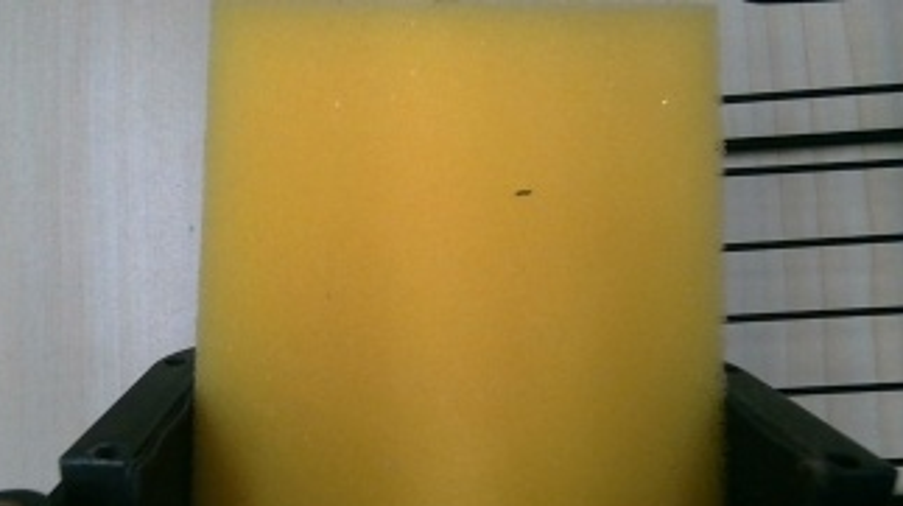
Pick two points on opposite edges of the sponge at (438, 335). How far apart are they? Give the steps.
Real size ≈ 6.8 cm
Edge pixels: (199, 335), (717, 335)
Size in the image = 717 - 199 = 518 px
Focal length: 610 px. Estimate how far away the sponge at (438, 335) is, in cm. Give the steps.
Depth = focal length * real size / size in the image = 610 * 6.8 / 518 = 8.0 cm
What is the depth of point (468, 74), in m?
0.076
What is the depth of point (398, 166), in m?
0.076
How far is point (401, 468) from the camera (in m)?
0.075
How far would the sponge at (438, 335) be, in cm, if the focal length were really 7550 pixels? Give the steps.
Depth = focal length * real size / size in the image = 7550 * 6.8 / 518 = 99.1 cm
